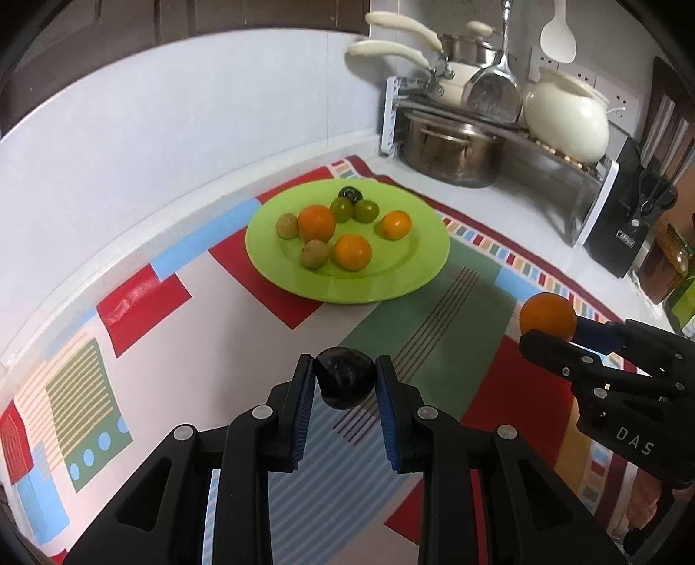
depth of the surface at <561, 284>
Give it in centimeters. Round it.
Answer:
26
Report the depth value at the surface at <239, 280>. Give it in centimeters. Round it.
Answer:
25
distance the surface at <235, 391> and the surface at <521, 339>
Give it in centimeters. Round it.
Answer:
20
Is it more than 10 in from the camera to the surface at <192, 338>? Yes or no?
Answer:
no
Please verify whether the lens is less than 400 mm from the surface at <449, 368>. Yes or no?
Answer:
yes
